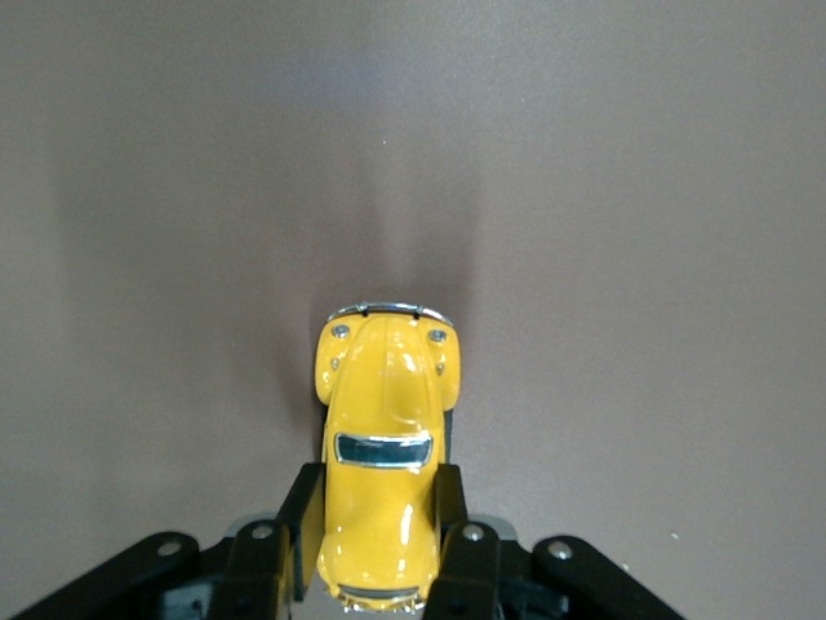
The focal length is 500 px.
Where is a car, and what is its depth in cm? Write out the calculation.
Pixel: (389, 362)
Opposite edges: (322, 456), (448, 456)
Apparent span = 448 - 322 = 126 px
Physical span ≈ 3.8 cm
Distance = focal length × physical span / apparent span = 500 × 3.8 / 126 = 15.1 cm
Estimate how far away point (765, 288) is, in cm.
17.8
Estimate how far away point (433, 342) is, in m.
0.154
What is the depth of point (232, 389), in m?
0.169
